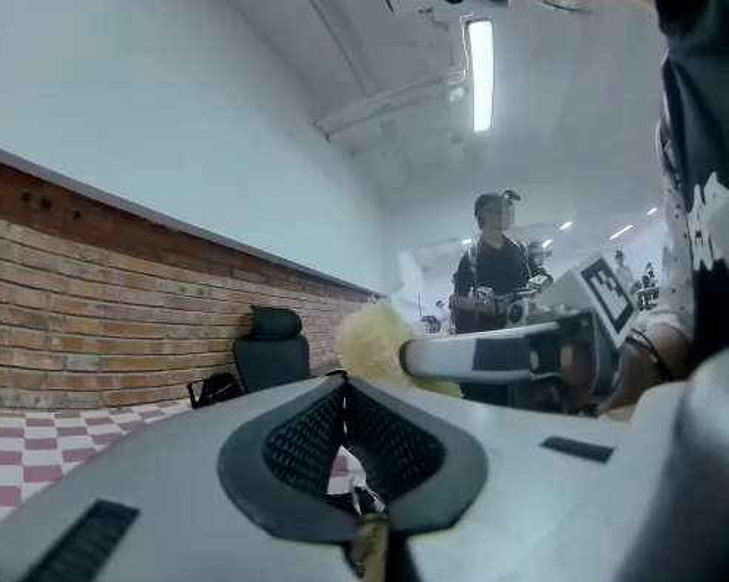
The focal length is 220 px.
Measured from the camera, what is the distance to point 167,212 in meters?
0.575

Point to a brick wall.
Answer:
[50, 277]

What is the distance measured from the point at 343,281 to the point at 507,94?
283.7 centimetres

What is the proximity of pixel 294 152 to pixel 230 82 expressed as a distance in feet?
2.128

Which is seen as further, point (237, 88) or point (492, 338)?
point (237, 88)

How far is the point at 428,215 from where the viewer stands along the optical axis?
3.153 meters

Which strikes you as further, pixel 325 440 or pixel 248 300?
pixel 248 300

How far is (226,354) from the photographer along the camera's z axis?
3.008 feet

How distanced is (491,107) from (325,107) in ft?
5.557

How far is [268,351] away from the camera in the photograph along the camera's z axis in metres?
1.009

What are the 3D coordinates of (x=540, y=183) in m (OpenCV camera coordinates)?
(2.637, -1.497, 2.591)

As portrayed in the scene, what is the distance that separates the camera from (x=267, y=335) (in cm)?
101.1

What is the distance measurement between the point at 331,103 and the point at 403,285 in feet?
8.400

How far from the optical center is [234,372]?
94.7 cm

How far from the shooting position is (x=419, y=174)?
3.209m

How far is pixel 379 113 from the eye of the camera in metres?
1.651

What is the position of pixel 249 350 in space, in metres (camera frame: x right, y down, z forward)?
(-0.510, 0.277, 0.907)

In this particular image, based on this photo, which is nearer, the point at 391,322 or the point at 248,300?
the point at 391,322
